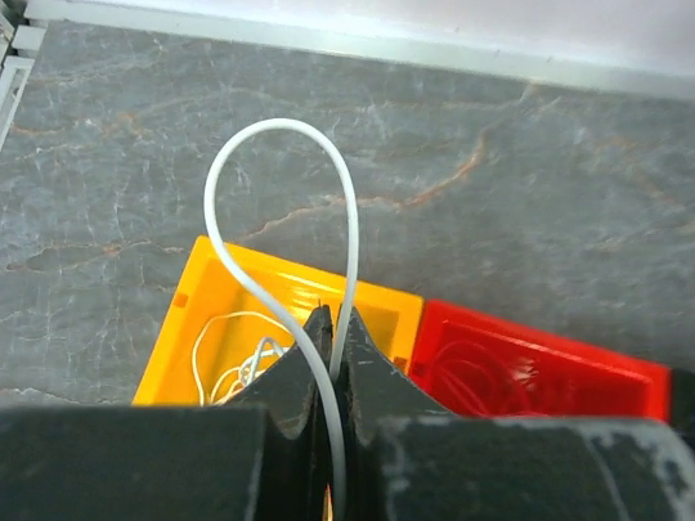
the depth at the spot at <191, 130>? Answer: about 36.1 cm
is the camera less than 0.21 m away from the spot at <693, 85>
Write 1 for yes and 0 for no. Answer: 0
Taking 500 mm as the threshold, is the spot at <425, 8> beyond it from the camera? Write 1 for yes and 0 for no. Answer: 0
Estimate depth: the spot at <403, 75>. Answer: about 37.3 cm
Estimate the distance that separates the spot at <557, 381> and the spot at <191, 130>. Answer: about 28.8 cm
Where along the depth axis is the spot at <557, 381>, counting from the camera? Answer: about 24.9 cm
